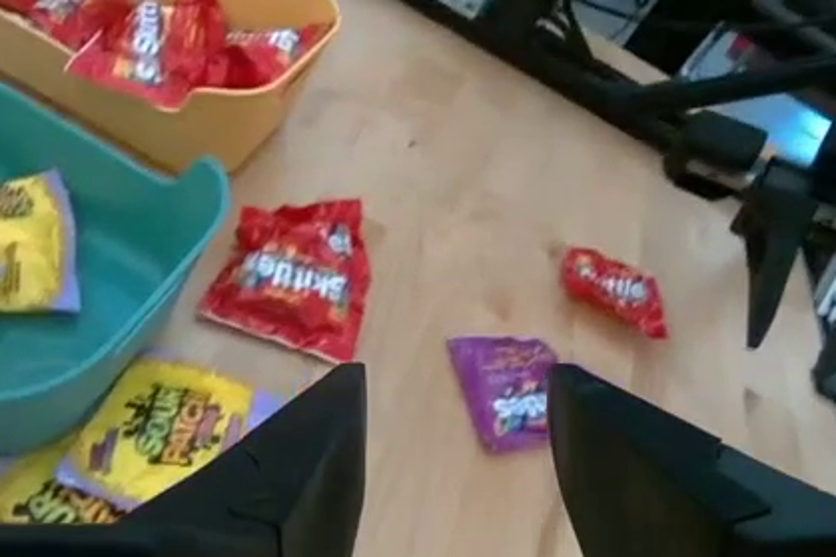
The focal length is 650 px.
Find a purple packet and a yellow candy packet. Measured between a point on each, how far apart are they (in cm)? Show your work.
Purple packet: pixel (503, 364), depth ~ 37.8 cm
Yellow candy packet: pixel (170, 418), depth ~ 27.7 cm
Gap across the image ~ 15.8 cm
Depth gap = 37.8 - 27.7 = 10.1 cm
Total distance = sqrt(gap across the image**2 + depth gap**2) = sqrt(15.8**2 + 10.1**2) = 18.8 cm
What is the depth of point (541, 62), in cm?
61.4
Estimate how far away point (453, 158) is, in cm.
49.4
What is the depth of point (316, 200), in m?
0.408
